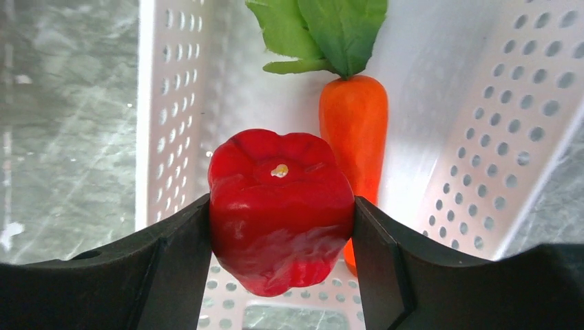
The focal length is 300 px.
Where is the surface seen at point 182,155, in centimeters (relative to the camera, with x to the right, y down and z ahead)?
(-7.3, -0.5, 18.9)

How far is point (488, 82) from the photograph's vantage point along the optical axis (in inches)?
8.00

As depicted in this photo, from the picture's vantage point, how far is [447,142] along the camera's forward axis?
0.233 meters

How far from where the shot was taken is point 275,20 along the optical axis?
15.4cm

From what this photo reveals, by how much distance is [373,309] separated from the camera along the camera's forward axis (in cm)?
10.0

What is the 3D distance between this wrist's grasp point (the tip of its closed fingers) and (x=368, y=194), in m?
0.081

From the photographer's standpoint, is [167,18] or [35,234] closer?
[167,18]

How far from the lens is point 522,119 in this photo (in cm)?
17.6

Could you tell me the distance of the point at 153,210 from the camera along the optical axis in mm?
158

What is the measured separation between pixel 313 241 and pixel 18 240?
265 millimetres

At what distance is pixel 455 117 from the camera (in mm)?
228

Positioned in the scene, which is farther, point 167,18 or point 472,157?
point 472,157

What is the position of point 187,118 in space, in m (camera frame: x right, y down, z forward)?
(-0.069, -0.028, 0.187)

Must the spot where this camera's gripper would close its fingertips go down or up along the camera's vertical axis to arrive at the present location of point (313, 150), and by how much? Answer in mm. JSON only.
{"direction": "up", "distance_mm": 25}

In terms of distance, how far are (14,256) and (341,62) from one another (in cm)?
30.9

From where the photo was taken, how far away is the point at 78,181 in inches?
9.02

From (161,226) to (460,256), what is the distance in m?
0.089

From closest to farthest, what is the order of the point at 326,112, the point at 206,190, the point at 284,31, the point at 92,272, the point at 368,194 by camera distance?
1. the point at 92,272
2. the point at 284,31
3. the point at 326,112
4. the point at 368,194
5. the point at 206,190

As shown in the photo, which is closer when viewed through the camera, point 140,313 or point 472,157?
point 140,313

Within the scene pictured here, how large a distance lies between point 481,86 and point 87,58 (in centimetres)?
27.0

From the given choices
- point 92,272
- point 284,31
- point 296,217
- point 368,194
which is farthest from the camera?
point 368,194

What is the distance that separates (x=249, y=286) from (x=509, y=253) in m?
0.273

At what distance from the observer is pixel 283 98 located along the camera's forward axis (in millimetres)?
214

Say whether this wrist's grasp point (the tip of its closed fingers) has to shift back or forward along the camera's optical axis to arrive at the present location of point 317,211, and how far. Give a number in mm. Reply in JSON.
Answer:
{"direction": "back", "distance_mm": 23}

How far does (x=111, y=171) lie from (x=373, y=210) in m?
0.205

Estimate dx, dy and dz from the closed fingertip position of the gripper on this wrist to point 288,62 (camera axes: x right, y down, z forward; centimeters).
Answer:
(0.1, -7.6, 1.9)

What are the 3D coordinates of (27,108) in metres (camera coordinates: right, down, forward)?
(-0.188, -0.039, 0.206)
